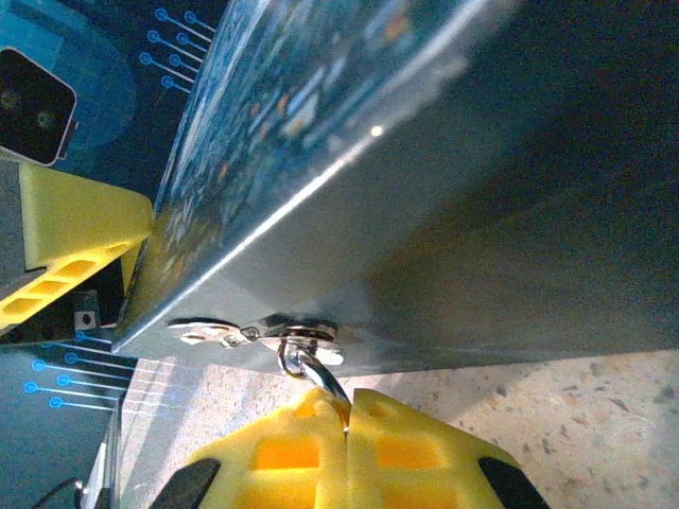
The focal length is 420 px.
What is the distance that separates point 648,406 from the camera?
0.070 m

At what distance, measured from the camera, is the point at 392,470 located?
0.060 meters

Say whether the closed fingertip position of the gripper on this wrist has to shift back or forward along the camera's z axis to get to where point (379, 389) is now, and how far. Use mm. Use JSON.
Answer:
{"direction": "forward", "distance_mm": 38}

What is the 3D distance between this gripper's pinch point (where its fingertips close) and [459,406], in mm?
30

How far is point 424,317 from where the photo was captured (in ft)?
0.224

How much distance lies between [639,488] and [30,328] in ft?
0.705

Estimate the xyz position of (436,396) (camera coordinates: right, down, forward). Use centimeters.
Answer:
(2.6, 3.7, 11.1)

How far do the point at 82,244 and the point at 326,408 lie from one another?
0.102 metres

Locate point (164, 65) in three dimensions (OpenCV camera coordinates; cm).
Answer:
(-28.4, -31.2, 66.4)

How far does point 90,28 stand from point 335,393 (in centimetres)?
74.4

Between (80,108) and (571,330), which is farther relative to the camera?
(80,108)

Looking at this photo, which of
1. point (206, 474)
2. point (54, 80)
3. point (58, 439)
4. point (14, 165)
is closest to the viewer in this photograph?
point (206, 474)

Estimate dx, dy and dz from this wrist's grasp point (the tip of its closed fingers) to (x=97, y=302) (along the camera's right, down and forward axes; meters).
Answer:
(-0.122, -0.013, 0.111)

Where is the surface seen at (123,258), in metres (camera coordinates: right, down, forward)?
(-0.107, 0.000, 0.203)

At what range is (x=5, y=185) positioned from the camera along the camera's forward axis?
12.3 cm

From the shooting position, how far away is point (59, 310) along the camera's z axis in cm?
19.4

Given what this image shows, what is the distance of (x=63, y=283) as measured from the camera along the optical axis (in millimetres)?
146

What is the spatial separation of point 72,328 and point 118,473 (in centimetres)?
38.3

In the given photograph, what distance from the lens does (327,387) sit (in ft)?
0.289

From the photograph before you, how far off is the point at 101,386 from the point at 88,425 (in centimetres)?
6.8

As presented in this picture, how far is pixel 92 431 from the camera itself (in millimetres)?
680

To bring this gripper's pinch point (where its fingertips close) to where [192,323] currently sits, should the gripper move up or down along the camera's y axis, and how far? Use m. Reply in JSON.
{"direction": "up", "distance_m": 0.022}

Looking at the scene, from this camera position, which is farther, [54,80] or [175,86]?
[175,86]

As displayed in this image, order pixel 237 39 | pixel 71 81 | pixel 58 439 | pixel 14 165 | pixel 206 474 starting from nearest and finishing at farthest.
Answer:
pixel 206 474
pixel 237 39
pixel 14 165
pixel 71 81
pixel 58 439

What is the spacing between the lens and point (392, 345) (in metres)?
0.090

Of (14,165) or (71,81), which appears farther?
(71,81)

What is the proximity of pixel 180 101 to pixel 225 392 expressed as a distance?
0.583 m
